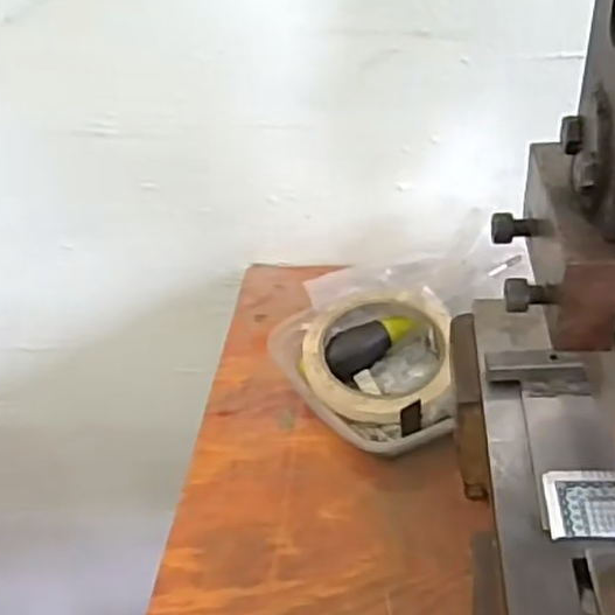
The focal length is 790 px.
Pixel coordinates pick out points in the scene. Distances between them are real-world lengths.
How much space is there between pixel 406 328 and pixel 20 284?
1.183 feet

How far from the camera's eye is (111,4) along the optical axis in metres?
0.561

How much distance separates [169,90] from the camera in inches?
23.46

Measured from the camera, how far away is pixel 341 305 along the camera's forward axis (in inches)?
21.23

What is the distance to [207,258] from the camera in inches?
26.65

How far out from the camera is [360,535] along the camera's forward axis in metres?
0.444

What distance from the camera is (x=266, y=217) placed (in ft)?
2.124

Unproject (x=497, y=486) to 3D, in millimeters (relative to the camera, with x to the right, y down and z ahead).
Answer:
(85, 79, 339)

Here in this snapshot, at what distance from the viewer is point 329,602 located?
0.411m

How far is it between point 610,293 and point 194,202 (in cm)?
44.1

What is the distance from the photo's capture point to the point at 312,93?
1.921 feet

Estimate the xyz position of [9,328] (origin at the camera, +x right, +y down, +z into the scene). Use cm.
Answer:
(-26.9, 2.1, 75.4)

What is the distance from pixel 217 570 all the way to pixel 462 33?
377 mm

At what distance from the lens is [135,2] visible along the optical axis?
0.558m

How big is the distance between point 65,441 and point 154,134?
0.377 meters

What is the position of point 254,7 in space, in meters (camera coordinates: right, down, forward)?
(-0.033, -0.201, 0.552)

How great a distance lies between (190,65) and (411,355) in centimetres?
25.8

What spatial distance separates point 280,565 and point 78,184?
357 mm
